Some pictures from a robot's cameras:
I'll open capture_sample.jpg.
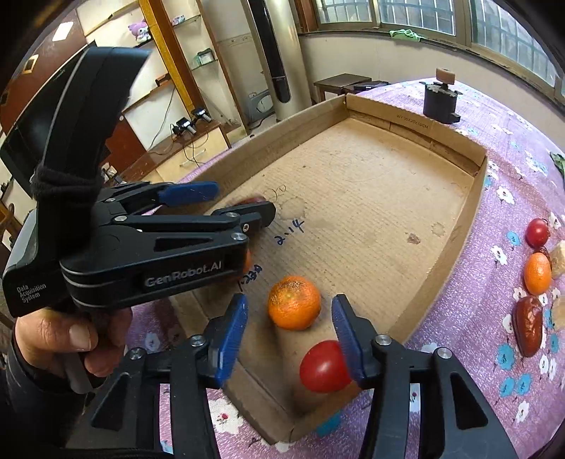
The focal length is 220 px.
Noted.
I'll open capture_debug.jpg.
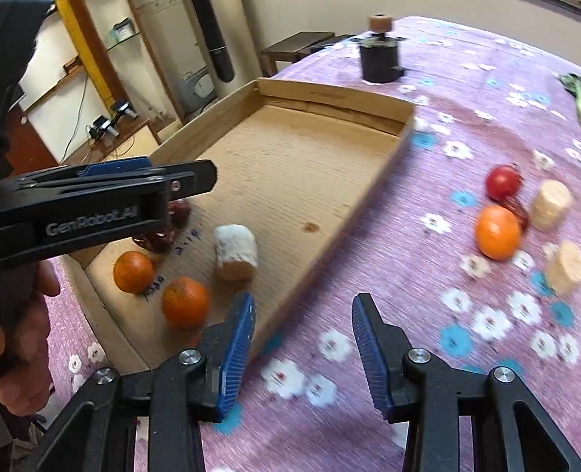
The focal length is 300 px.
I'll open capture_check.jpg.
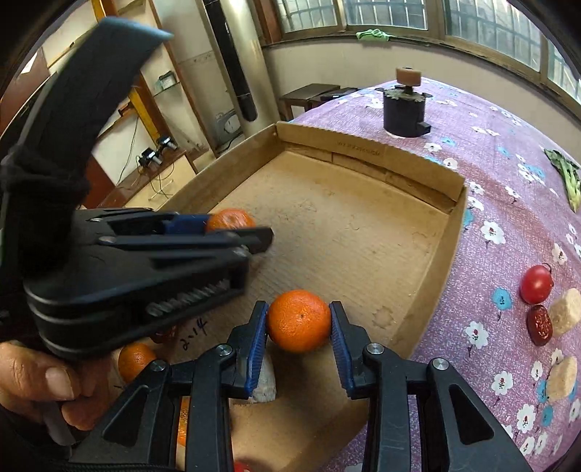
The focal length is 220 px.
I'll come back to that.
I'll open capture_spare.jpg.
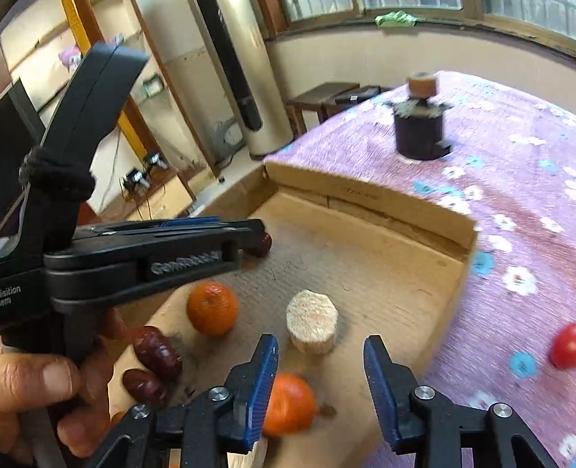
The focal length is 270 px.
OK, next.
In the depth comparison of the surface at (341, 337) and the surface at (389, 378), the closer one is the surface at (389, 378).
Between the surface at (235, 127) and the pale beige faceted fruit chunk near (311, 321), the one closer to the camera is the pale beige faceted fruit chunk near (311, 321).
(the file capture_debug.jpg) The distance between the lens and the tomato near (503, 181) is 0.182 metres.
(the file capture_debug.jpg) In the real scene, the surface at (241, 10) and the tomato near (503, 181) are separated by 1.967 metres, point to point.
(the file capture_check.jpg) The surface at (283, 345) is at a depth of 0.103 metres.
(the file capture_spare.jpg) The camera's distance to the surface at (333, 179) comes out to 0.215 metres.
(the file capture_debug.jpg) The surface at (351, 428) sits 0.134 metres from the camera.
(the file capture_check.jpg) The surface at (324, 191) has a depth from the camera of 0.194 metres.
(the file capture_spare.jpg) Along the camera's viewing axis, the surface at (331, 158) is 0.299 metres out.
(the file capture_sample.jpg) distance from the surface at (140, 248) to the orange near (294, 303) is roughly 0.083 metres
